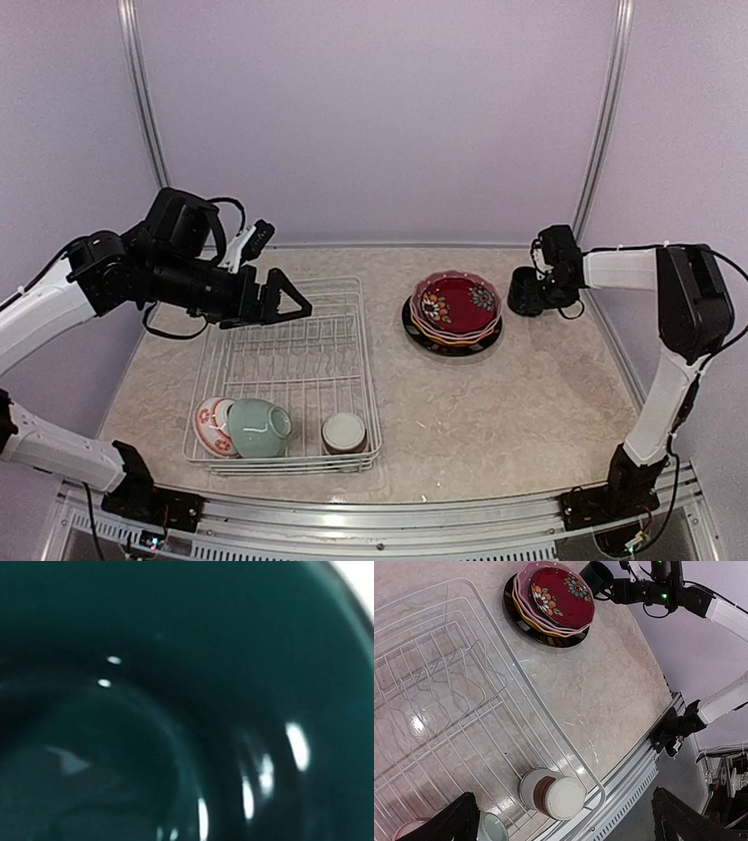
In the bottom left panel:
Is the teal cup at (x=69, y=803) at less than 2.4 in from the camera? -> No
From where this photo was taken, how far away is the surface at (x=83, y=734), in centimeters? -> Approximately 14.5 cm
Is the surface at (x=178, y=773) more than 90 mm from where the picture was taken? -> Yes
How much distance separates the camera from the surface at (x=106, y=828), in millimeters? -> Approximately 142 mm
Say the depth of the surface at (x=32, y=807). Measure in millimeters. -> Approximately 139 mm
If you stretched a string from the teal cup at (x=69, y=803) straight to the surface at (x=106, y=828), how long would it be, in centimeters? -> Approximately 1.0 cm
